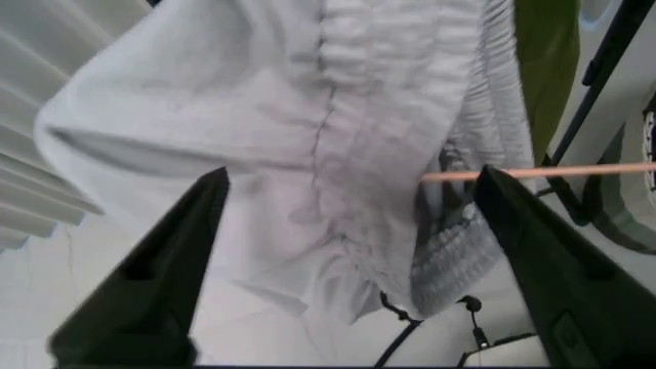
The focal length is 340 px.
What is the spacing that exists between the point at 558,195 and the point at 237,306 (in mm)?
1235

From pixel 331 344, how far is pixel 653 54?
1.534m

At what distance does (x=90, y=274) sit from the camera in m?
1.628

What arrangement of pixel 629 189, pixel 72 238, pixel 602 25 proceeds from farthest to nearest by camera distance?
pixel 72 238, pixel 602 25, pixel 629 189

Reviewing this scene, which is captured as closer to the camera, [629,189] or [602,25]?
[629,189]

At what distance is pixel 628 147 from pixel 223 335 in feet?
4.564

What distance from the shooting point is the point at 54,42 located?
993 millimetres

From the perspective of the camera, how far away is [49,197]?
156.5 centimetres

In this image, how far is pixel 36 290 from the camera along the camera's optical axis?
1695 mm

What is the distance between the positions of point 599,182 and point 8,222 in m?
2.515

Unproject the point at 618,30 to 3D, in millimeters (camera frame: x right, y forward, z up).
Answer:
(560, 630, 297)

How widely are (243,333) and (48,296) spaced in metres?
1.144

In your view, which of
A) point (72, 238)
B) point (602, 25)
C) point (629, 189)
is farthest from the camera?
point (72, 238)

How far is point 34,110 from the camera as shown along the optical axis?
3.750 feet

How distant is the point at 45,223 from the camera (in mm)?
1779

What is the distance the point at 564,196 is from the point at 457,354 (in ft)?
2.021

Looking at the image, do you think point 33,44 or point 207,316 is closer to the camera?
point 33,44

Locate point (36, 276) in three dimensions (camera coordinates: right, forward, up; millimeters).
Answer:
(-1544, 1742, -486)

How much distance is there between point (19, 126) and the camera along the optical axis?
119.1cm

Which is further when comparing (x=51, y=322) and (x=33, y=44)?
(x=51, y=322)

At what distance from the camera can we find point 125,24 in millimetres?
1001

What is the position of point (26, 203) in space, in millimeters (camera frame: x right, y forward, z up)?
(-1433, 1562, -88)

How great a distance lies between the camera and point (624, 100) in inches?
44.77
